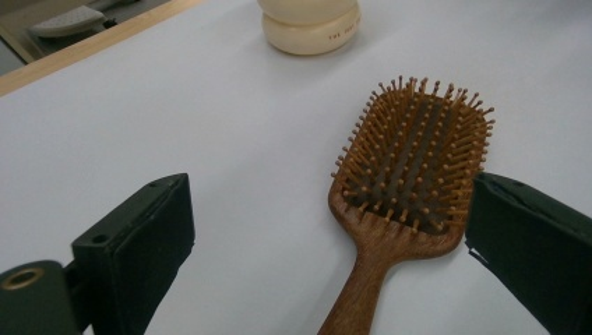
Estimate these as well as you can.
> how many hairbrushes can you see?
There is one hairbrush.
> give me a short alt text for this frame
A wooden paddle hairbrush lies bristles up between dark gripper fingers, with a cream-coloured rounded object behind it.
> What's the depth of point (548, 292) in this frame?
About 67mm.
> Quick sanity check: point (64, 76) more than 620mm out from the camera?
Nope.
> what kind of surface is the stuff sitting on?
A plain white tabletop
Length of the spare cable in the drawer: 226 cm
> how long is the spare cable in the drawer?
The spare cable in the drawer is 226 cm long.
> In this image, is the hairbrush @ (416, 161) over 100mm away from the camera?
Yep.
